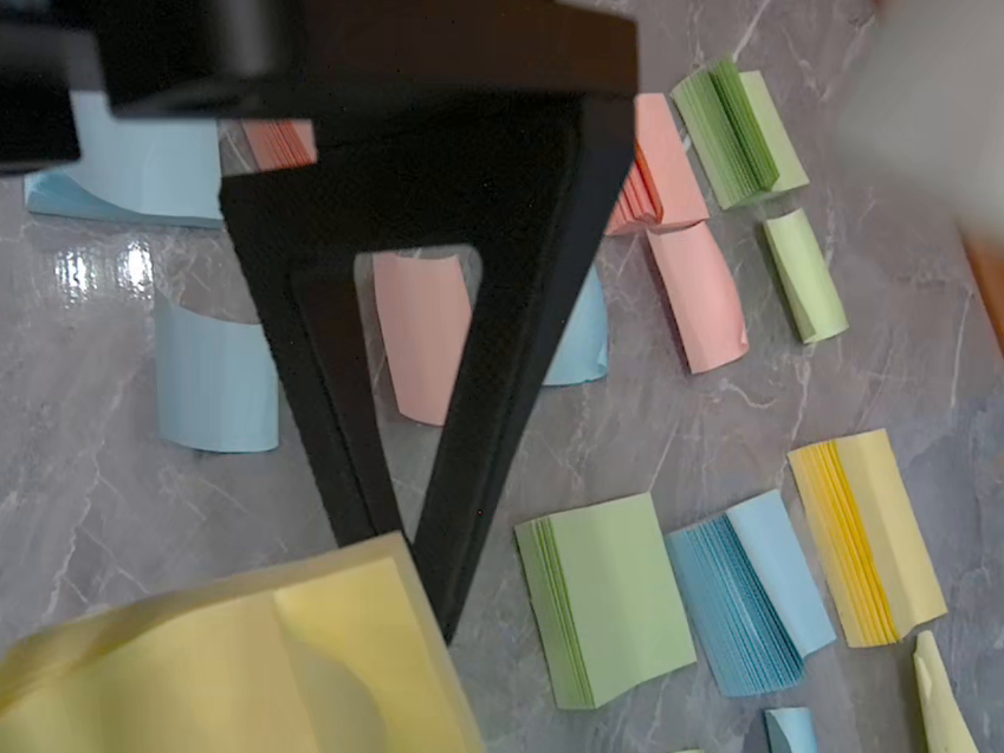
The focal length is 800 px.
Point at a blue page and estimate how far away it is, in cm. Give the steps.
Position in the image: (212, 369)
Opposite edges: (217, 319), (217, 452)
Span in the image = 452 − 319 = 133 px
True span ≈ 5.2 cm
Distance from the camera = focal length × true span ÷ span in the image = 800 × 5.2 ÷ 133 = 31.3 cm
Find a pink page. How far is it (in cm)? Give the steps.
Position in the image: (693, 266)
Opposite edges: (680, 229), (724, 364)
Span in the image = √((724 − 680)² + (364 − 229)²) = 142 px
True span ≈ 7.7 cm
Distance from the camera = focal length × true span ÷ span in the image = 800 × 7.7 ÷ 142 = 43.4 cm
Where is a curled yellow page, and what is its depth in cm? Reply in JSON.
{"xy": [220, 739], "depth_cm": 11.6}
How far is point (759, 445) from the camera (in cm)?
44.1
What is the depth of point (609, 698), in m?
0.339
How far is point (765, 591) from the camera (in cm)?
36.4
